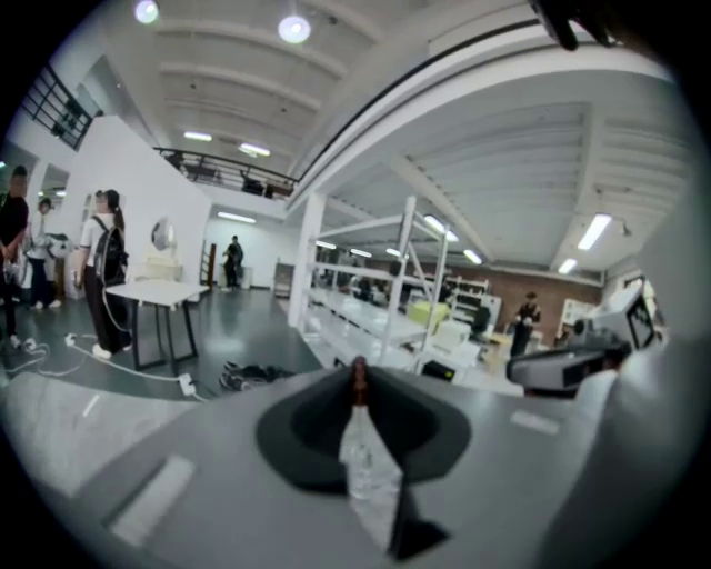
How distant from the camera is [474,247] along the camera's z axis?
405.6 centimetres

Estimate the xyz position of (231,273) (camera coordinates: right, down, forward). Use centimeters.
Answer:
(-357.9, -30.7, 411.4)

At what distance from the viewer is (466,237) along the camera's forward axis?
3.468m

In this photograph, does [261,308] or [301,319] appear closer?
[301,319]

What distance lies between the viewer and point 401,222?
108.3 centimetres

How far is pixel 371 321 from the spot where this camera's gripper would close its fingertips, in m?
1.299

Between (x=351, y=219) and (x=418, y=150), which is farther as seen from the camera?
(x=351, y=219)

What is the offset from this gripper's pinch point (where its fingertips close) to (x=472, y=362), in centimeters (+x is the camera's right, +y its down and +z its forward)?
(114.5, 72.9, 127.7)

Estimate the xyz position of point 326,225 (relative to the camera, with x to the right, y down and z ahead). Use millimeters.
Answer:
(-1030, -1979, 5307)

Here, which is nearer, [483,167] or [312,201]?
[483,167]

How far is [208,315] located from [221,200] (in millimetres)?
3155

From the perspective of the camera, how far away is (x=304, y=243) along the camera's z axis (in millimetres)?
2650

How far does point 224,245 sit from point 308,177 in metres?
3.654

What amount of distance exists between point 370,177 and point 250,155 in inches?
267.07

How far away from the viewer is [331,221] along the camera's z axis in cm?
491.1

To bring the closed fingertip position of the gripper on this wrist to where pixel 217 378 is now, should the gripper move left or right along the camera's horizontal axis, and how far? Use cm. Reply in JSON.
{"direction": "left", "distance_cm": 121.5}

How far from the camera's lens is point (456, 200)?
2314mm

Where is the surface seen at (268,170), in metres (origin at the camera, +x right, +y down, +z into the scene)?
(-2.575, -3.314, 3.959)

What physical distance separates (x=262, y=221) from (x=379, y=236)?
4.841m

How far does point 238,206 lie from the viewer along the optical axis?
370.4cm

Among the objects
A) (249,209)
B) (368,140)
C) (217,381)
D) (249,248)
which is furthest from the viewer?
(249,248)

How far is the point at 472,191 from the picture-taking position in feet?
6.385

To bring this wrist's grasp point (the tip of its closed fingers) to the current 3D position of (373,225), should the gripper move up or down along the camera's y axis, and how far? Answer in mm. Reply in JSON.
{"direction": "up", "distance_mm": 543}

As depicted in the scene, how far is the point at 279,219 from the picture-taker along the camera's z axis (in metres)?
4.623

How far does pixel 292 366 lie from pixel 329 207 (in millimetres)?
3089

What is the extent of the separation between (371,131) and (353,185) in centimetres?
132.2

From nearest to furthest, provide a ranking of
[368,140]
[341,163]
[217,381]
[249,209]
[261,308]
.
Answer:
[217,381] → [368,140] → [341,163] → [261,308] → [249,209]
